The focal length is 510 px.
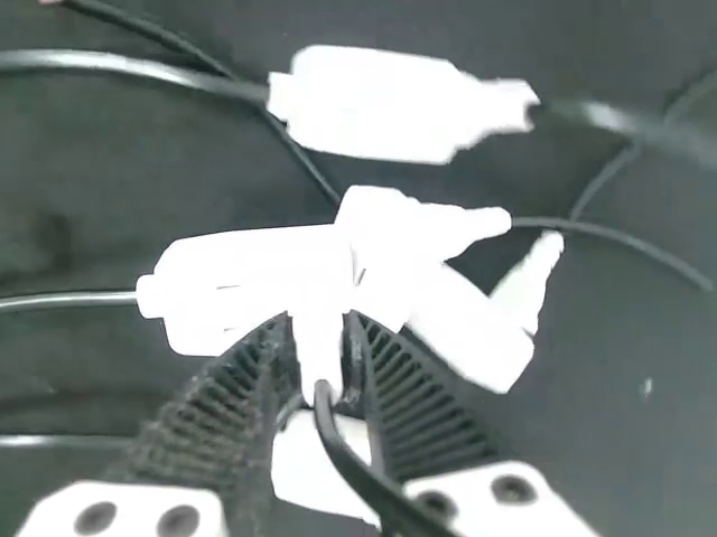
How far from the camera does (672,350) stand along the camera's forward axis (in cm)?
24.3

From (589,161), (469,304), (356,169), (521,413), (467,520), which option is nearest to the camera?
(467,520)

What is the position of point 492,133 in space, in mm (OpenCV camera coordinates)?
(51, -47, 185)

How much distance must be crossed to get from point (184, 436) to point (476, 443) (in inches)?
2.00

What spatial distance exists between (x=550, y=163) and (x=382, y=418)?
0.462 feet

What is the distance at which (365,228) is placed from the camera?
0.447 feet

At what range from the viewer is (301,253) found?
0.422 feet

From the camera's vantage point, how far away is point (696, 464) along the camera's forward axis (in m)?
0.271

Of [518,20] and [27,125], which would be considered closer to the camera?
[27,125]

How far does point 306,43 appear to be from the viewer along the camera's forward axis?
0.527 ft

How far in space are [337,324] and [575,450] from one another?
17.6 cm

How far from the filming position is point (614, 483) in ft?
0.844

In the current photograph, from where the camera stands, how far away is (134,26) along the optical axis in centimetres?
14.5

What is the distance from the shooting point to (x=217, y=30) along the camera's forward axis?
5.97 inches

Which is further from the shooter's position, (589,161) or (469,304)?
(589,161)

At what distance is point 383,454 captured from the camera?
87 mm

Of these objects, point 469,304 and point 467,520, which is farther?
point 469,304

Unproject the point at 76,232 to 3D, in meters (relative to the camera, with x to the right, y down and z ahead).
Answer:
(-0.083, -0.009, 0.154)

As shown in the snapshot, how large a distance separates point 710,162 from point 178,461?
0.240m

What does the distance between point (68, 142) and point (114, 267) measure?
39 millimetres

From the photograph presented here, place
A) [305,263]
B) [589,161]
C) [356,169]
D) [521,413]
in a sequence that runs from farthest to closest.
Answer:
[521,413] → [589,161] → [356,169] → [305,263]

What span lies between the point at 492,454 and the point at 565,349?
6.21 inches

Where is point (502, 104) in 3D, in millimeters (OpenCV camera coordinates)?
(44, -46, 150)
